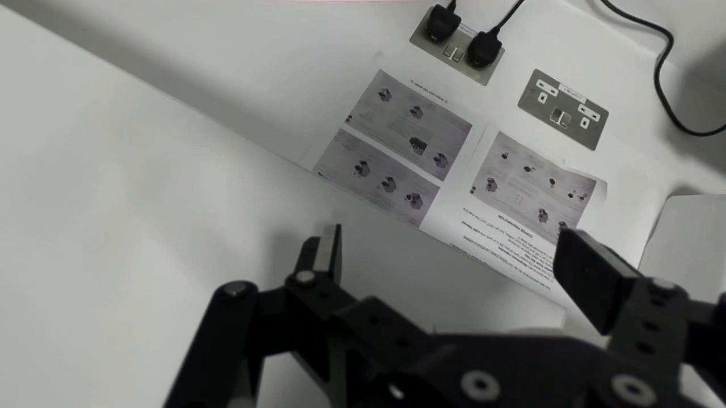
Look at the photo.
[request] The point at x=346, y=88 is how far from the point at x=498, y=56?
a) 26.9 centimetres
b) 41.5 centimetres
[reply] a)
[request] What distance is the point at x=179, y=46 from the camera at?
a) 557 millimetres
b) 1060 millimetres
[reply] a)
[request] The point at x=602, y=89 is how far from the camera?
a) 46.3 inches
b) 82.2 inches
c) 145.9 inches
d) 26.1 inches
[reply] d)
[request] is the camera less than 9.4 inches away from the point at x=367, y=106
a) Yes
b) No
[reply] b)
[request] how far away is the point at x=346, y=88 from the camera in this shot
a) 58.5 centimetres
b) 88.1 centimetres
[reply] a)
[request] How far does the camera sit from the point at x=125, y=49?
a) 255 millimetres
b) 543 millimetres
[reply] b)
